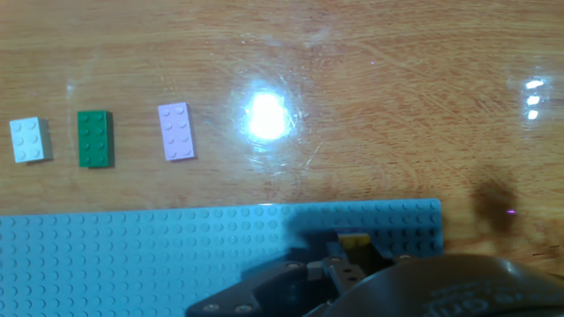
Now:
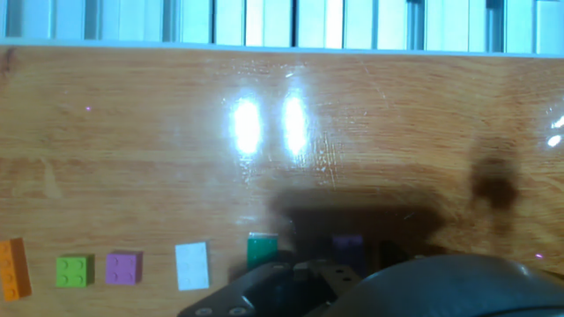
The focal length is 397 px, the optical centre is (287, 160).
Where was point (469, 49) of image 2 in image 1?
out of view
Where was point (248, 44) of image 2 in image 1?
out of view
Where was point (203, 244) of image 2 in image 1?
[35, 119]
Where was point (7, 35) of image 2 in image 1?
out of view
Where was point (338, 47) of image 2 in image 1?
out of view
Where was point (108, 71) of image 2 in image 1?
out of view
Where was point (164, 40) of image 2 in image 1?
out of view
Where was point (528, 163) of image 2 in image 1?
[340, 30]
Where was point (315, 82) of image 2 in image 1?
out of view
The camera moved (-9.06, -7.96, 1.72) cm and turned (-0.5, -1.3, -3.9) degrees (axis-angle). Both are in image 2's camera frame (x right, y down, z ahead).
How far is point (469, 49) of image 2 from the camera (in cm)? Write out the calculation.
Match in image 1: out of view, so can't triangulate
Estimated depth ≈ 22.6 cm
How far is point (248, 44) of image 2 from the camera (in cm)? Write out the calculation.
Match in image 1: out of view, so can't triangulate
Estimated depth ≈ 22.6 cm
